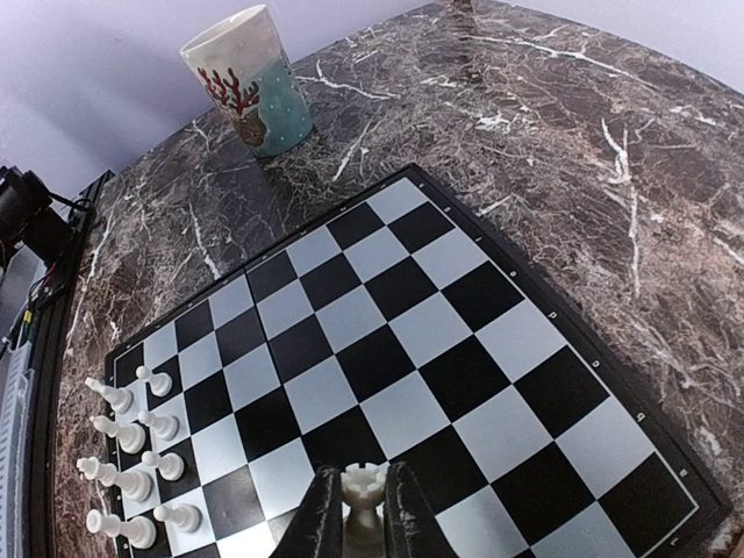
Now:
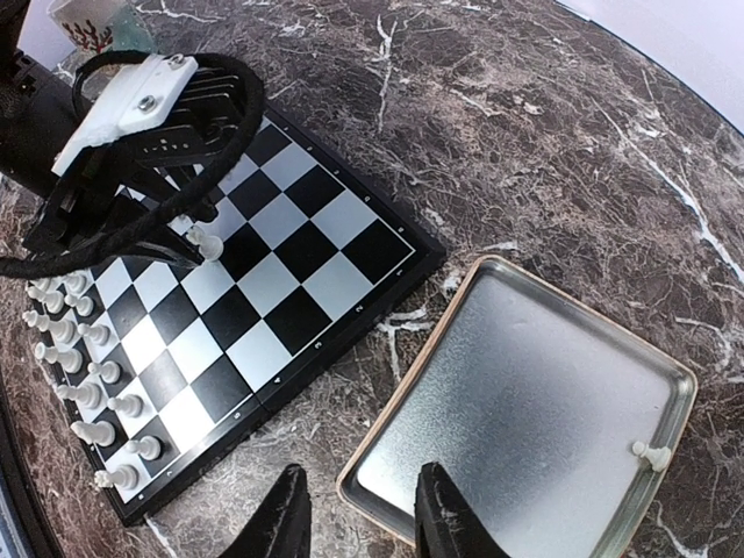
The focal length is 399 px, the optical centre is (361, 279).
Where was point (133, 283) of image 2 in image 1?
[248, 463]
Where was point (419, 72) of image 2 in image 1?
[672, 207]
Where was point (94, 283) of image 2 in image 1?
[190, 437]
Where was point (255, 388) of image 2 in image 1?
out of view
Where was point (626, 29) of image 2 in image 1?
out of view
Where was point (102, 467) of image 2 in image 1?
out of view
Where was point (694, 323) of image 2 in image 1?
out of view
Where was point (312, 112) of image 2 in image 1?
[539, 248]
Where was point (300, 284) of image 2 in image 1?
[528, 546]
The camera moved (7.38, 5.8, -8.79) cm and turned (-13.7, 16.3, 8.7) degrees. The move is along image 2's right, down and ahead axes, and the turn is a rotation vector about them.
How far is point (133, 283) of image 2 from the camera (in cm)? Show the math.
Match in image 1: (248, 463)
Lens distortion: too large to triangulate
Estimated depth: about 26.3 cm
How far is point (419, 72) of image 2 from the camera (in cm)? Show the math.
Match in image 1: (672, 207)
Lens distortion: too large to triangulate
Estimated depth: about 31.2 cm
